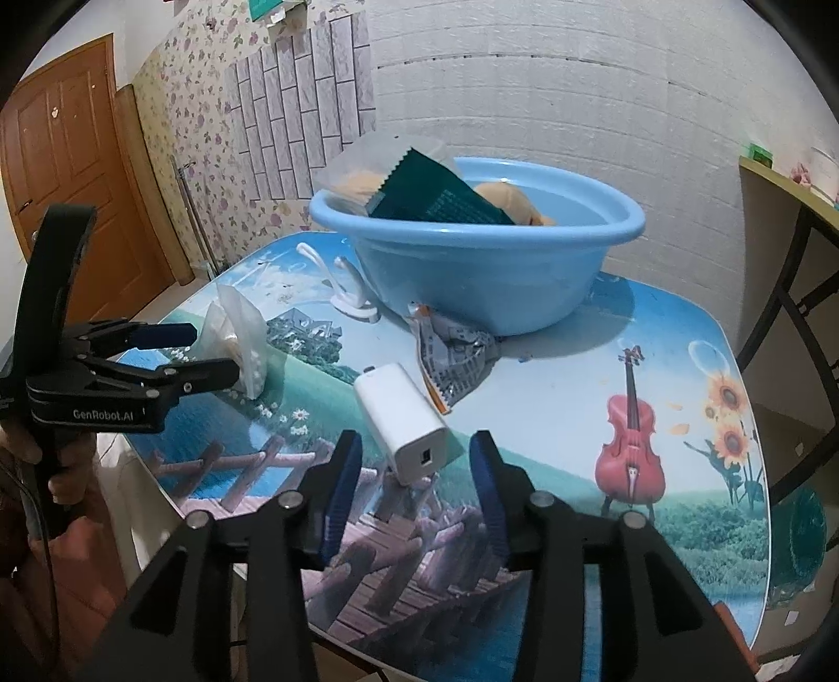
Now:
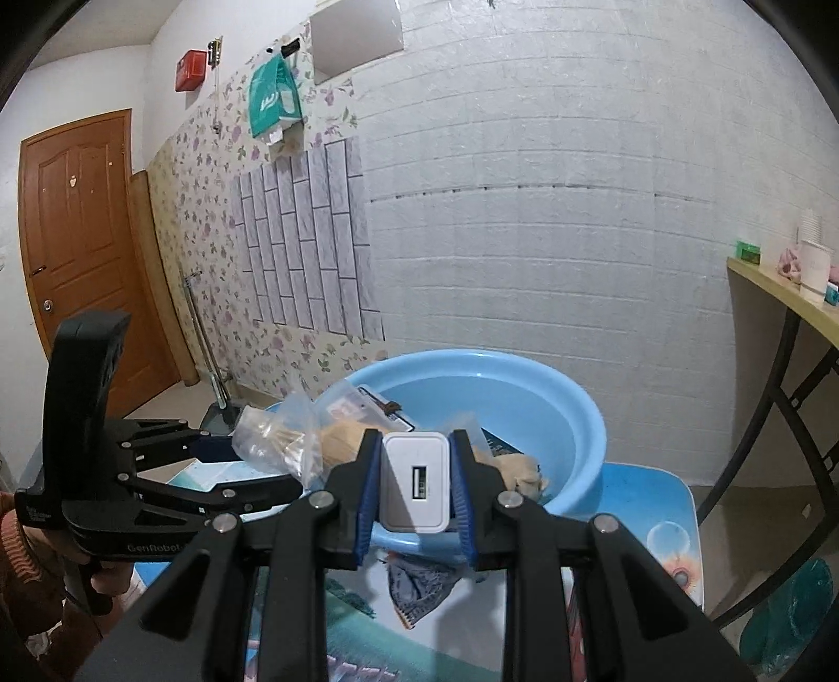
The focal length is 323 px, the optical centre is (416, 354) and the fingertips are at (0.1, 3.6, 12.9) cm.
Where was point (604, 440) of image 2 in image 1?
[642, 216]
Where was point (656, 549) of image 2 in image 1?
[699, 362]
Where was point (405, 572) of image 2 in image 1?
[438, 336]
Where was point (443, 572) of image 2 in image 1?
[485, 333]
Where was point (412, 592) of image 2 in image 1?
[449, 357]
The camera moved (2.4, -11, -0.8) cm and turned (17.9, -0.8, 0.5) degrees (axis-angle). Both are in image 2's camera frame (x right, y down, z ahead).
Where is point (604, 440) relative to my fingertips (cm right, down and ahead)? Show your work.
Same point in image 1: (642, 216)
Lens distortion: too large to triangulate
Depth ≈ 20.1 cm
Right of the camera ≈ 13.8 cm
Down from the camera ≈ 6.3 cm
From the fingertips = (right, down, depth) - fingertips = (13.8, 6.3, 20.1) - (0.1, 3.6, 12.9) = (13.7, 2.7, 7.2) cm
Is that point where the fingertips would close? no
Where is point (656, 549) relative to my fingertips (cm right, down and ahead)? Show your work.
Same point in image 1: (699, 362)
Lens distortion: too large to triangulate
Depth ≈ 18.3 cm
Right of the camera ≈ 21.1 cm
Down from the camera ≈ 17.1 cm
From the fingertips = (right, down, depth) - fingertips = (21.1, 17.1, 18.3) - (0.1, 3.6, 12.9) = (21.0, 13.5, 5.4) cm
Is that point where the fingertips would close? no
